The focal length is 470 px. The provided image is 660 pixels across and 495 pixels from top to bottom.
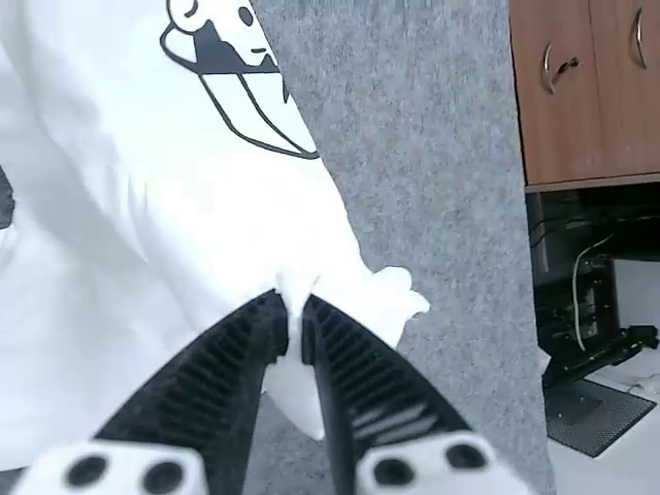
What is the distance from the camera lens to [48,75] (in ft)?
0.68

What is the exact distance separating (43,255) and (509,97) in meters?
0.34

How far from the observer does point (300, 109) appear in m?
0.29

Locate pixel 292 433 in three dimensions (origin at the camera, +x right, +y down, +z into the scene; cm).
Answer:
(-2.0, 11.9, 29.0)

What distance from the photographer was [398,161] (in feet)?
1.06

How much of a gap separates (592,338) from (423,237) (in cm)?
121.0

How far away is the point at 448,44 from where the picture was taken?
344 mm

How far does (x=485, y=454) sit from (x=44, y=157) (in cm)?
23.0

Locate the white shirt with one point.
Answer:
[133,217]

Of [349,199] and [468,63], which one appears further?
[468,63]

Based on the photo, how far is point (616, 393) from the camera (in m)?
1.15

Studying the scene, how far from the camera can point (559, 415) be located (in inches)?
44.72

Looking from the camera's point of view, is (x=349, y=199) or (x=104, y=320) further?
(x=349, y=199)

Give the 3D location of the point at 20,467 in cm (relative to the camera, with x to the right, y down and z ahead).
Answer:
(-14.6, 10.8, 22.3)

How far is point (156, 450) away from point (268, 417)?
0.22 metres

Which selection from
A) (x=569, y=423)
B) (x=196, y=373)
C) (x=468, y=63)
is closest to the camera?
(x=196, y=373)

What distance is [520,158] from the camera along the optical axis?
379 mm

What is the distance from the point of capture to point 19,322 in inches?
8.75
